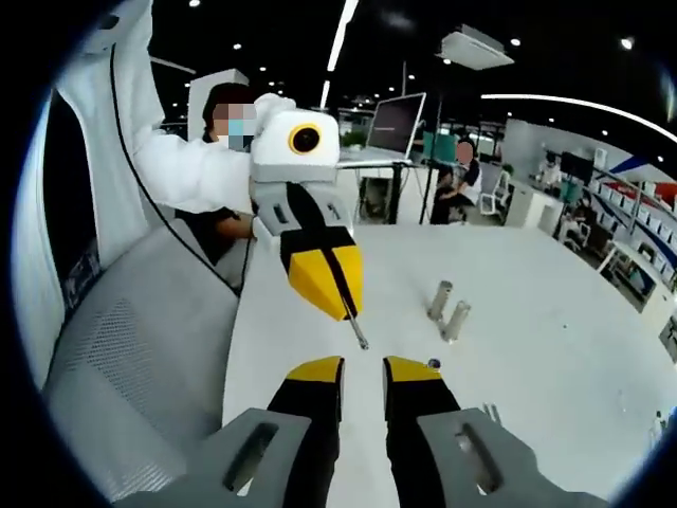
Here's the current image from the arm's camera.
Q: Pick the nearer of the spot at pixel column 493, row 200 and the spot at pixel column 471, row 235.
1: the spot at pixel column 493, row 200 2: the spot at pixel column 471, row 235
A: 2: the spot at pixel column 471, row 235
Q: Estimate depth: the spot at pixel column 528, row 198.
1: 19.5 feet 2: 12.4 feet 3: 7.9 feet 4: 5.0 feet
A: 3: 7.9 feet
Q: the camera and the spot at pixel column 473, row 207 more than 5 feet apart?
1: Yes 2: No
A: 1: Yes
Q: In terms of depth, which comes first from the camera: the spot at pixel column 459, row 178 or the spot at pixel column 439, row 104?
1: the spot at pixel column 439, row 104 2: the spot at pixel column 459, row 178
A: 1: the spot at pixel column 439, row 104
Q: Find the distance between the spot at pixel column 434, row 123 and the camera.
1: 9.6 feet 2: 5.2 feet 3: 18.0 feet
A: 2: 5.2 feet
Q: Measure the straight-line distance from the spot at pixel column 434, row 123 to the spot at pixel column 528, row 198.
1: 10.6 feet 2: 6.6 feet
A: 2: 6.6 feet
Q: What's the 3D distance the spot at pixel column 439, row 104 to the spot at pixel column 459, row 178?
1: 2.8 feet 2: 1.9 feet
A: 1: 2.8 feet
